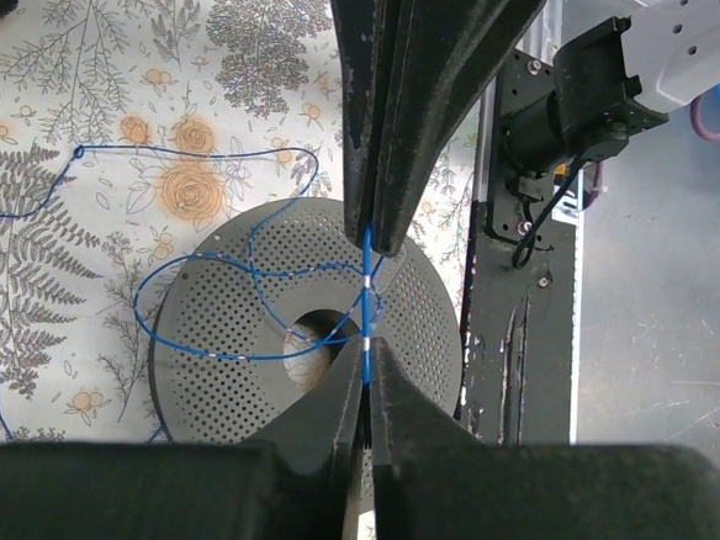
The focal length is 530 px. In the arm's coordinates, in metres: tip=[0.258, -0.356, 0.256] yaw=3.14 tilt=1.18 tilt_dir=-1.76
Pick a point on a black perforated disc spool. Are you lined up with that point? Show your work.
Black perforated disc spool: at (218, 397)
Spot straight below the gripper: (241, 382)
Error right in the image ≈ -0.012 m
Error up in the image ≈ -0.009 m
Image right, in the arm's axes = (cos(yaw), sin(yaw)) = (cos(3.14), sin(3.14)) = (-1.000, 0.002)
Image up, in the arm's axes = (-sin(yaw), cos(yaw)) = (-0.002, -1.000)
Move = error right × image right + error up × image up = -0.012 × (-1.000, 0.002) + (-0.009) × (-0.002, -1.000) = (0.012, 0.009) m
Goal = tip + move = (0.258, -0.356) + (0.012, 0.009) = (0.270, -0.347) m
Distance to move = √(0.012² + 0.009²) = 0.015 m
Lined up (within 0.02 m)? 0.015 < 0.02, so yes
